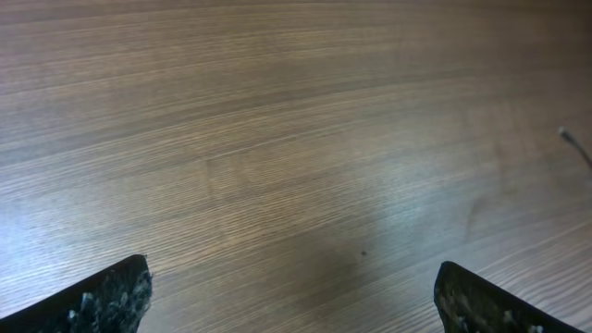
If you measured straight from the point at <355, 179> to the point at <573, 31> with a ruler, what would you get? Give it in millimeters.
590 millimeters.
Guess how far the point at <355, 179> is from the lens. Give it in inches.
14.4 inches.
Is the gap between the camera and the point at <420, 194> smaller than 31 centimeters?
No.
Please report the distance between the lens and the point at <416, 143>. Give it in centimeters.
40.7 centimeters.
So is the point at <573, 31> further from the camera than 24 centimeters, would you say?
Yes.
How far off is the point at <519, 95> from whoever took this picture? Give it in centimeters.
49.4 centimeters.
